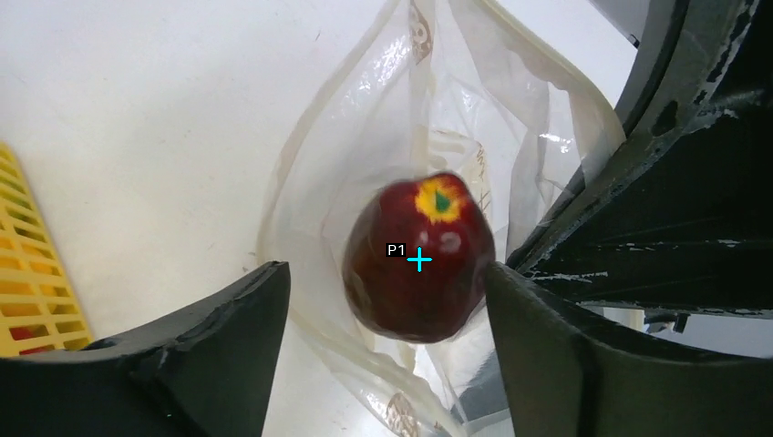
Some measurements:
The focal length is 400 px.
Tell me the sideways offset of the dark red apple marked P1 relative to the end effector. right 1.3 cm
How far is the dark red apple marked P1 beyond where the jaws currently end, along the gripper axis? 0.5 cm
